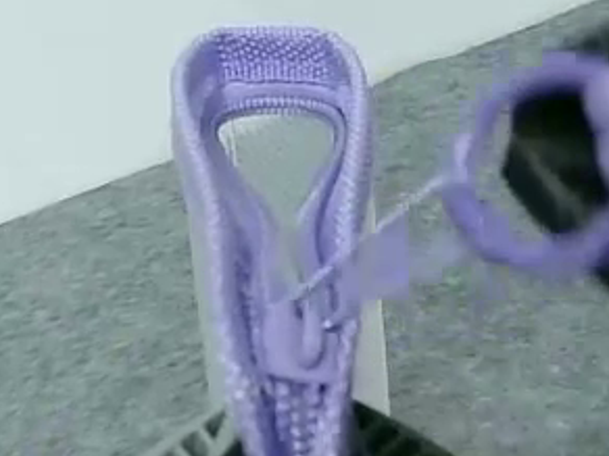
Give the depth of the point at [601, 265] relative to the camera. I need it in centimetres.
10.8 centimetres
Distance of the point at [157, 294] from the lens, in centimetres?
47.2 centimetres
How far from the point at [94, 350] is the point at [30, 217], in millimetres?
135 millimetres
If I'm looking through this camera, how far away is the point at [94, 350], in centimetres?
44.5 centimetres
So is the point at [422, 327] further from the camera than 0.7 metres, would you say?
no
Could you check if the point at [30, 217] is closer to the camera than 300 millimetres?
no
